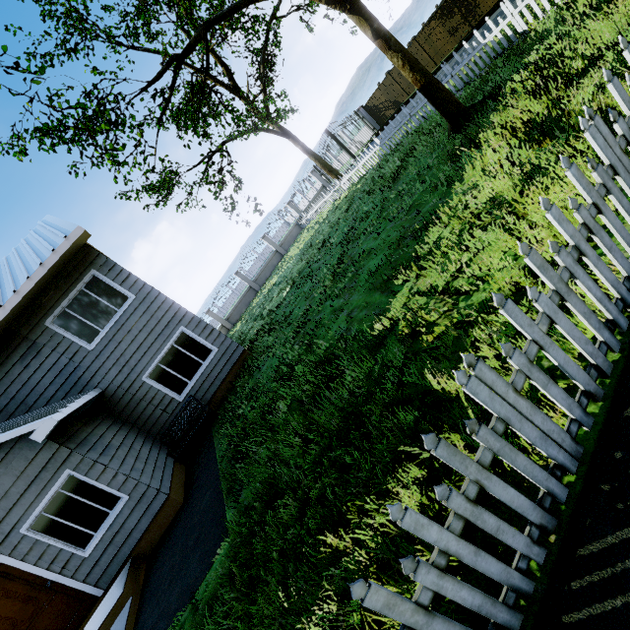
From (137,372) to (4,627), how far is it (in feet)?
18.5

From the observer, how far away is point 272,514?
3959 mm

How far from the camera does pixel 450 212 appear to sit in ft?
17.5

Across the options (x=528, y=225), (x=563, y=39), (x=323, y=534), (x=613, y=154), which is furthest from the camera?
(x=563, y=39)

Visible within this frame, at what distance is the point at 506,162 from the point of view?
4750mm

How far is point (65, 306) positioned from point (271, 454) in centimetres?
813

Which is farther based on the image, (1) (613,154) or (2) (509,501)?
(1) (613,154)

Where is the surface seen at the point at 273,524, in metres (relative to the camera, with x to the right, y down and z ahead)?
(-0.51, 2.54, 3.83)

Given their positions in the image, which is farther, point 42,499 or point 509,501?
point 42,499

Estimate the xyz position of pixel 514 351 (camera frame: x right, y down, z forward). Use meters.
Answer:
(1.15, 0.21, 1.81)

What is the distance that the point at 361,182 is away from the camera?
1472 cm

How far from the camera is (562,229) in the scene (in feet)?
6.59

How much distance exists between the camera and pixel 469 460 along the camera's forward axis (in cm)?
166

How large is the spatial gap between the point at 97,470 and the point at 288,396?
4.59 meters

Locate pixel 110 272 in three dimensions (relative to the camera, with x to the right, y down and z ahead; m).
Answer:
(-6.21, -1.30, 9.58)

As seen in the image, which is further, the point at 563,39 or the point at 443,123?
the point at 443,123

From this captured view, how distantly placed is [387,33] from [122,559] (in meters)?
12.7

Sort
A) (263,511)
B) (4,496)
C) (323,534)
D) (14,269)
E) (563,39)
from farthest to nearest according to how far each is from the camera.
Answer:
1. (14,269)
2. (4,496)
3. (563,39)
4. (263,511)
5. (323,534)

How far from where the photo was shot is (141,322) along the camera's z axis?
9.82m

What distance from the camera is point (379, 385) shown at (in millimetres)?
4012

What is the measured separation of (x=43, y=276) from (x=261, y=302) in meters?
9.94

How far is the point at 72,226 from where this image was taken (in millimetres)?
9094

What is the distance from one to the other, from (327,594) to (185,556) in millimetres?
4092
